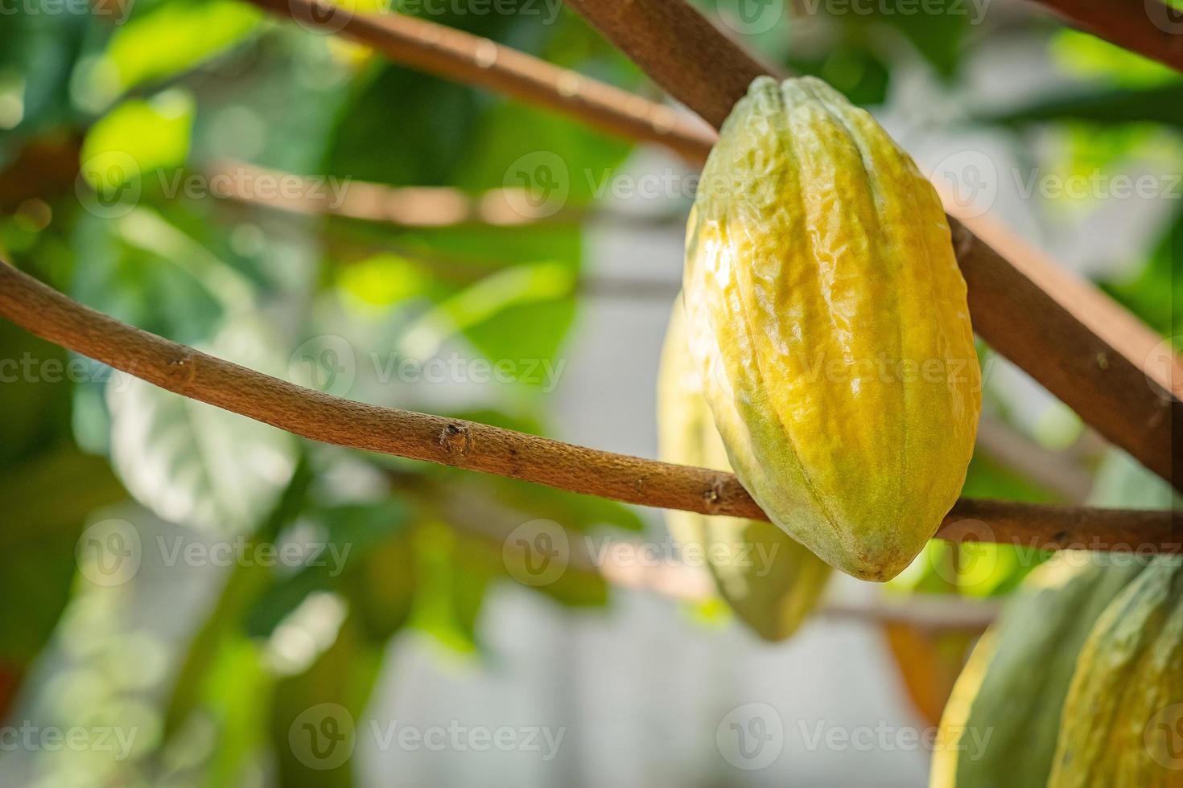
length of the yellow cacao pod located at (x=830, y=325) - 16.5 cm
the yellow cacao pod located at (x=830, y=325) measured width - 9.1 cm
